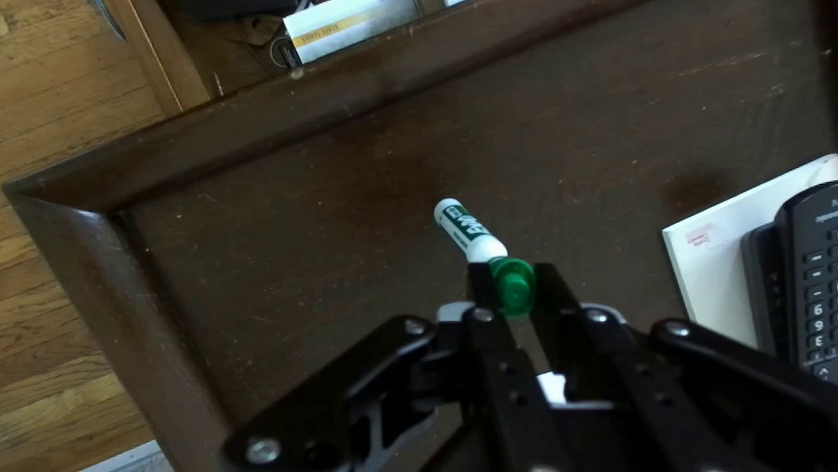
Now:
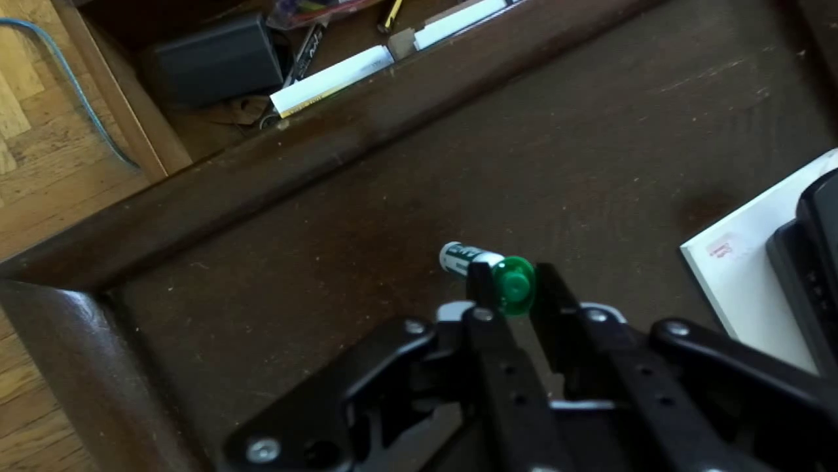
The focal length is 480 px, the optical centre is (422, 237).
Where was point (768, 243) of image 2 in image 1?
[743, 239]
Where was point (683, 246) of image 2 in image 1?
[665, 231]
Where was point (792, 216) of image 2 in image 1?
[771, 219]
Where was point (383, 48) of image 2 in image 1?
out of view
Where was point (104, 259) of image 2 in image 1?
[117, 185]
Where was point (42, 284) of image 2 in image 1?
[59, 204]
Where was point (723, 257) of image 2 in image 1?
[699, 245]
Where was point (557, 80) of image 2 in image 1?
[576, 52]
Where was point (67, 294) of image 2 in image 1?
[82, 213]
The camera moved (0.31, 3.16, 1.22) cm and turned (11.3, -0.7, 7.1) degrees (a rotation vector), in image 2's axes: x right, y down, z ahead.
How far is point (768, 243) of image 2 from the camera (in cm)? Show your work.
In image 1: (743, 239)
Lens distortion: small
Corrected for the turn = (743, 239) rotated by (-11.3, 0.7, -7.1) degrees = (759, 294)
Disparity in y = 294 - 243 = 51 px
Pixels from centre = 294 - 237 = 57 px
Depth = (focal length * move down - pixels from centre * move ahead) / disparity = (480 * 3.16 - 57 * 1.22) / 51 = (1516.8 - 69.54) / 51 = 1447.26 / 51 = 28.4 cm
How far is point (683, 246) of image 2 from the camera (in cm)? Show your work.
In image 1: (665, 231)
Lens distortion: small
Corrected for the turn = (665, 231) rotated by (-11.3, 0.7, -7.1) degrees = (678, 295)
Disparity in y = 295 - 246 = 49 px
Pixels from centre = 295 - 237 = 58 px
Depth = (focal length * move down - pixels from centre * move ahead) / disparity = (480 * 3.16 - 58 * 1.22) / 49 = (1516.8 - 70.76) / 49 = 1446.04 / 49 = 29.5 cm
